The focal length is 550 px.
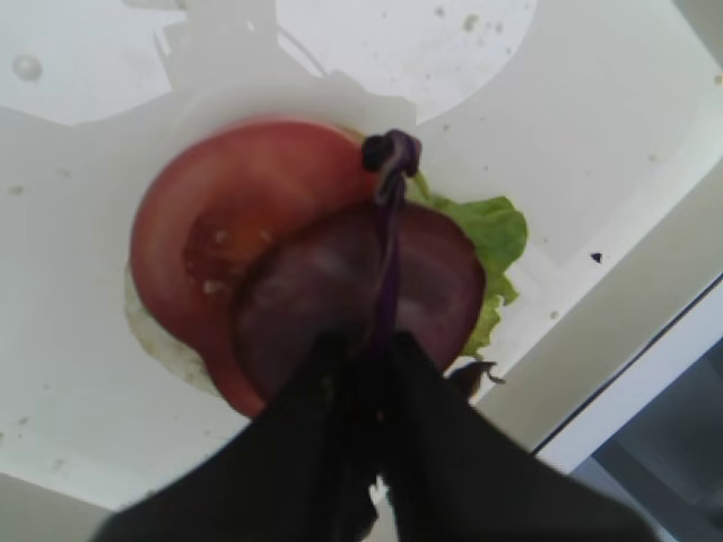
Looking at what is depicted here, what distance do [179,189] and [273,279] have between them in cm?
2.7

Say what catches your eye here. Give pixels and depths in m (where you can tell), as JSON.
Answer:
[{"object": "round red tomato slice", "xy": [226, 238], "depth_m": 0.122}, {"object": "thin dark purple cabbage strand", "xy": [390, 243]}, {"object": "round pinkish-brown meat patty", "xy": [339, 306], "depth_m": 0.125}]

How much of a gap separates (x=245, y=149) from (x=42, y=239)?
0.07 m

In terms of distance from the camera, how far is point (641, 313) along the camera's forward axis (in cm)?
17.7

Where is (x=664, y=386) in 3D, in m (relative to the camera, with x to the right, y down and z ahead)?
(0.122, 0.058, 0.226)

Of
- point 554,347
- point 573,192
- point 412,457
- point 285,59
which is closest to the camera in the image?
point 412,457

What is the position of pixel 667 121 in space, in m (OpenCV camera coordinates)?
(0.091, -0.037, 0.166)

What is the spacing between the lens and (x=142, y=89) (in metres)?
0.13

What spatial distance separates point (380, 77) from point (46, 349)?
0.12m

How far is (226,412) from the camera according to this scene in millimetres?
182

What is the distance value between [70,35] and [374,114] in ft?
0.24

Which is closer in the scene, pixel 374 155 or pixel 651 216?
pixel 374 155

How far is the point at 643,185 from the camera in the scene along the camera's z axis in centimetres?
17.5

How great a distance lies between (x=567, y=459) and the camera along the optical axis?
235 mm

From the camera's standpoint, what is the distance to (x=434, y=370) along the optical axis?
97mm

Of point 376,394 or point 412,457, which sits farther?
point 376,394

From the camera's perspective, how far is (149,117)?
136 millimetres

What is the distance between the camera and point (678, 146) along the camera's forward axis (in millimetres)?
171
